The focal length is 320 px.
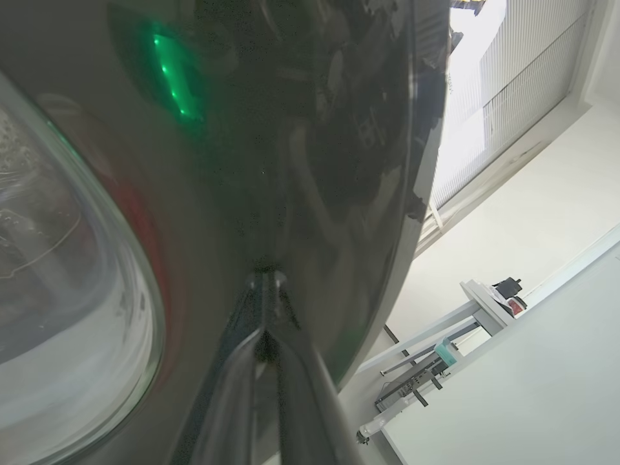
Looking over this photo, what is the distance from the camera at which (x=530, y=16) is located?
5.222 ft

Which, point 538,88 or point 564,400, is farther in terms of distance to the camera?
point 538,88

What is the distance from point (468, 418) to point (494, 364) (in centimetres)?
21.5

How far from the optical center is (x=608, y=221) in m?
1.885

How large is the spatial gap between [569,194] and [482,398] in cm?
159.7

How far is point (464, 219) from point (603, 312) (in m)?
1.508

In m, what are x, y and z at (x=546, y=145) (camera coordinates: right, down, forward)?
(1.605, -0.588, 2.270)

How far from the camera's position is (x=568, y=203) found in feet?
6.758

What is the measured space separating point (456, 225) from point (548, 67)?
1.124 meters

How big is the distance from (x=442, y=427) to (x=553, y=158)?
195.1 cm

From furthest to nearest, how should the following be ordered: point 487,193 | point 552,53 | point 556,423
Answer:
point 487,193
point 552,53
point 556,423

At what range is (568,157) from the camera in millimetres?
2149

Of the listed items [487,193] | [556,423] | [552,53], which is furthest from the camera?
[487,193]

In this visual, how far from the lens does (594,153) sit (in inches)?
80.58

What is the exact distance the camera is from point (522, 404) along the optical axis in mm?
1075

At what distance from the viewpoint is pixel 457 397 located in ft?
3.873

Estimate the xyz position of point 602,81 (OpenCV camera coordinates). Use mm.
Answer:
(1703, -883, 1937)

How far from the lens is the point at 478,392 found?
115.3 centimetres

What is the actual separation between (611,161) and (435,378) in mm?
1779

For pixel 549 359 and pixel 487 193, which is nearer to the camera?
pixel 549 359

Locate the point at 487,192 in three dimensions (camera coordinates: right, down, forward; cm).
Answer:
(131.7, -29.6, 247.0)

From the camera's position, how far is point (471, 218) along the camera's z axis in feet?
8.148
